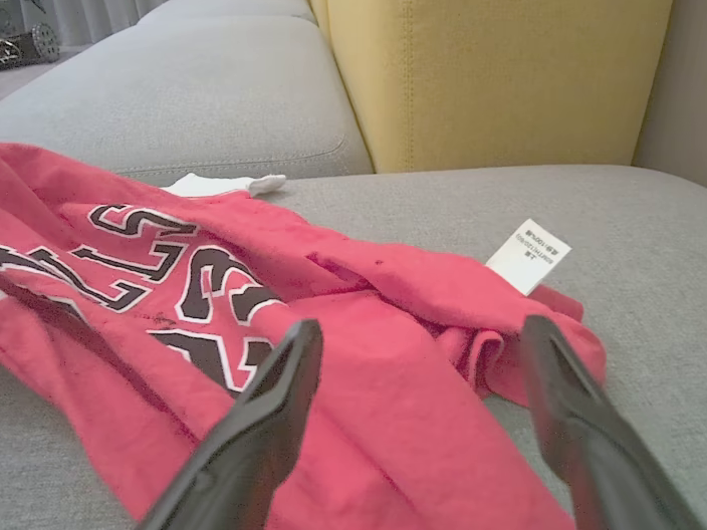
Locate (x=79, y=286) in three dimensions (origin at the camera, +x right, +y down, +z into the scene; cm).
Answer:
(-13.2, 1.1, 25.6)

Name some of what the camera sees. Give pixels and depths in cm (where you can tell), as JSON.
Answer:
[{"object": "yellow backrest", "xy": [494, 24], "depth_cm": 47.3}, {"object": "garment", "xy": [102, 294]}]

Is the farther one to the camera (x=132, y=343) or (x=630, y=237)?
(x=630, y=237)

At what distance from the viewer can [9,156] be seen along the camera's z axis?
29.5cm

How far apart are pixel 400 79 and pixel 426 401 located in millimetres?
434

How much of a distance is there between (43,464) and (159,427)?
0.044 meters

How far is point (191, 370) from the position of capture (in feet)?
0.661

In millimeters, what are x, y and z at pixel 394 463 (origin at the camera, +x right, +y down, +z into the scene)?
(13, 65, 157)

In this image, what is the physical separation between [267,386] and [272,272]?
16.7 centimetres

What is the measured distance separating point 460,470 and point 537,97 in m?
0.463

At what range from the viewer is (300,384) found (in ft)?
0.305

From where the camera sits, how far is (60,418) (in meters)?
0.212

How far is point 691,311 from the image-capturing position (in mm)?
242

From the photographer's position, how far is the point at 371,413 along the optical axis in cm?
17.0

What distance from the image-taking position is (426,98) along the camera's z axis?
520 mm

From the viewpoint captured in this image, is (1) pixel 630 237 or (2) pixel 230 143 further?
(2) pixel 230 143

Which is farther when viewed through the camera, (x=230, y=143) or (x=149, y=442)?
(x=230, y=143)

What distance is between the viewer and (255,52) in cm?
94.6
